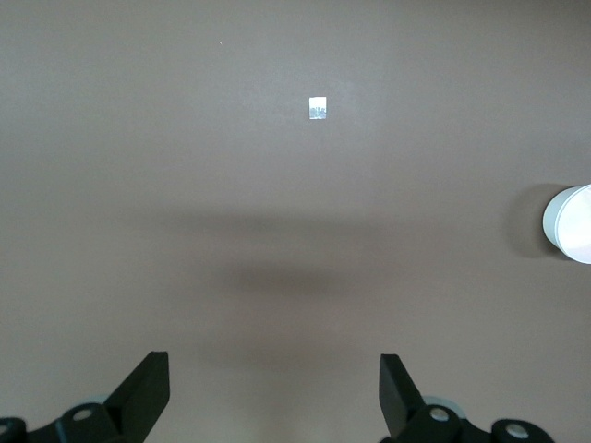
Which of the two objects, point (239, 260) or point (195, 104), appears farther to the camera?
point (239, 260)

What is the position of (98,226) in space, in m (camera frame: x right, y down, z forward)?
(-0.310, 0.002, 0.551)

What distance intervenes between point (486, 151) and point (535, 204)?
0.117 metres

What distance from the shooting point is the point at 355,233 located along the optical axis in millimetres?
557

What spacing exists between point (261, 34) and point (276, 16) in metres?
0.032

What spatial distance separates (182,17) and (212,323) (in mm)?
459

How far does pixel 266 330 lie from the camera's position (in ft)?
1.934

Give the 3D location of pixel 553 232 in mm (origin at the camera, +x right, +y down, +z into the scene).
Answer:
(377, 10, 524)

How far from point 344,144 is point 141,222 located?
1.089 feet

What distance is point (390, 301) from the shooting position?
581mm

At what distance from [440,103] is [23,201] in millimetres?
643

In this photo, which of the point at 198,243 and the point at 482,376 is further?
the point at 482,376

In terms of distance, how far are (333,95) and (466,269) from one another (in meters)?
0.342

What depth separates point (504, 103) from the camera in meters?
0.519

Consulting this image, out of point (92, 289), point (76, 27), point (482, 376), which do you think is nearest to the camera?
point (76, 27)

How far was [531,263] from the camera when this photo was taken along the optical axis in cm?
57.0

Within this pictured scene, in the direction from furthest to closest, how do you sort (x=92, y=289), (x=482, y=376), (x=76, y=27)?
(x=482, y=376) > (x=92, y=289) > (x=76, y=27)

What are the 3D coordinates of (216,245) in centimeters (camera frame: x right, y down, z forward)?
(-12.8, 3.0, 55.9)

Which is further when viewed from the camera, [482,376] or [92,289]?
[482,376]

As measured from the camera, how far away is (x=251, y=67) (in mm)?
505

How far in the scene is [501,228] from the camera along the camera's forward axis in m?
0.557

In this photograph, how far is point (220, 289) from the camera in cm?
57.4

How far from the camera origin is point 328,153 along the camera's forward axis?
0.531 m
